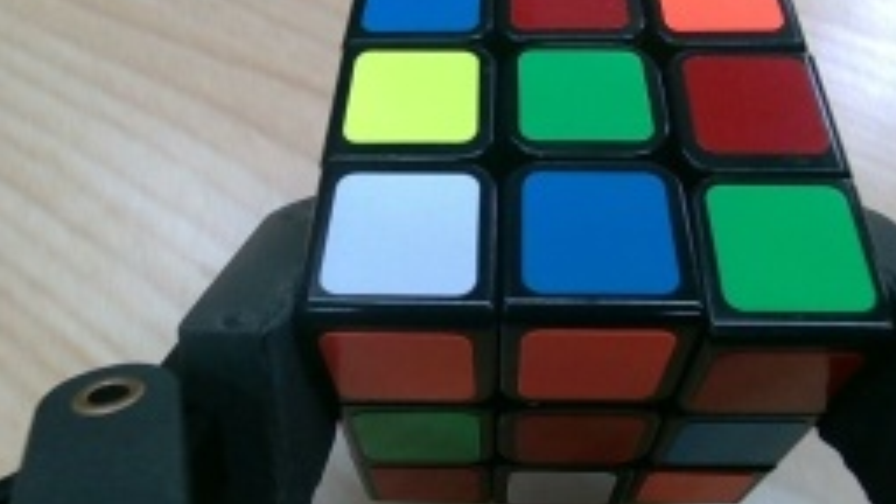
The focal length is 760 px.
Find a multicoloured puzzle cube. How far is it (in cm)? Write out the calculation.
Position in the image: (589, 131)
Edge pixels: (313, 231), (862, 231)
Span in pixels = 862 - 313 = 549 px
Physical span ≈ 5.3 cm
Distance = focal length × physical span / span in pixels = 760 × 5.3 / 549 = 7.3 cm
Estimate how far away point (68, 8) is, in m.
0.178
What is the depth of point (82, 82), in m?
0.166
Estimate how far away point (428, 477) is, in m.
0.093
